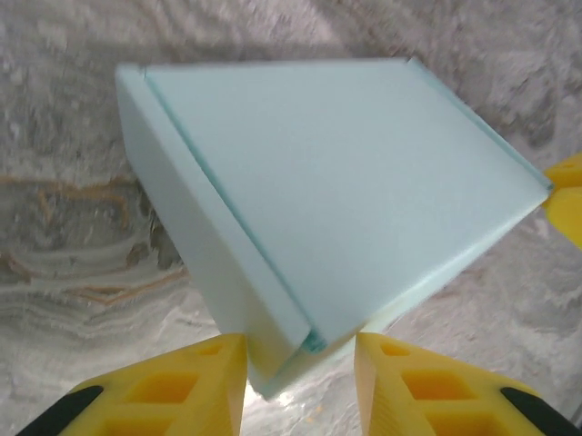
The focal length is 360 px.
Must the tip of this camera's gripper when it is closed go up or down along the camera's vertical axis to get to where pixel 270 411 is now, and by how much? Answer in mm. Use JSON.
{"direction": "down", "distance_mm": 57}

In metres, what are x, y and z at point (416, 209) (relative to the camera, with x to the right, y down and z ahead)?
(0.040, -0.003, 0.117)

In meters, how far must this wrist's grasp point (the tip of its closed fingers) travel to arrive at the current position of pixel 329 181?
0.050

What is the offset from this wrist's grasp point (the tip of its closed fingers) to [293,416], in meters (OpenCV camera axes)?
(-0.002, 0.063, 0.083)

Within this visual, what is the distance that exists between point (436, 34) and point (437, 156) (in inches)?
7.48

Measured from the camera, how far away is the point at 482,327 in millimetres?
282

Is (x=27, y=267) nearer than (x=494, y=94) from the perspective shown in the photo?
Yes

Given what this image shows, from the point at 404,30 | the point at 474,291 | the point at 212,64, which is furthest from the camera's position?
the point at 474,291

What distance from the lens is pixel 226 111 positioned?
111 millimetres

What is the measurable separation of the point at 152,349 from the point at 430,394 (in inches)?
4.34

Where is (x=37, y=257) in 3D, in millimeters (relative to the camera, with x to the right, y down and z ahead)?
(-89, 13, 122)

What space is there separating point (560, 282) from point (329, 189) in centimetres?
39.4

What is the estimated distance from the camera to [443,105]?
0.558 ft

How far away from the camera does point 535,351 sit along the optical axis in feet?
1.091

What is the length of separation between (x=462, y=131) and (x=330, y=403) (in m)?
0.153

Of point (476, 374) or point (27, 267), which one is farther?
point (27, 267)

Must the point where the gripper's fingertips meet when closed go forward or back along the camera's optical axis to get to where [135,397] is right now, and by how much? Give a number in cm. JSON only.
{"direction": "back", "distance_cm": 3.0}

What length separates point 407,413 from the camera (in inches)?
2.18

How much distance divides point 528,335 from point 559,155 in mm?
216

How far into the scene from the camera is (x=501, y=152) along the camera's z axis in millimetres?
162

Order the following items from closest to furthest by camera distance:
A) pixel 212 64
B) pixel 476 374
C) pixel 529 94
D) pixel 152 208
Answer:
pixel 476 374, pixel 152 208, pixel 212 64, pixel 529 94

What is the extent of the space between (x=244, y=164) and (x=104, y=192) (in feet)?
0.224

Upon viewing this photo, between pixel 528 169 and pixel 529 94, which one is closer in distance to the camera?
pixel 528 169

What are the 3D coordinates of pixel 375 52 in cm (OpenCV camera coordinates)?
(5.2, -11.0, 23.4)

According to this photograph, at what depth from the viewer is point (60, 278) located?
12.5cm

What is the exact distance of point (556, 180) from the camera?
0.166 meters

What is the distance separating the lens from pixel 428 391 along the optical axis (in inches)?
2.80
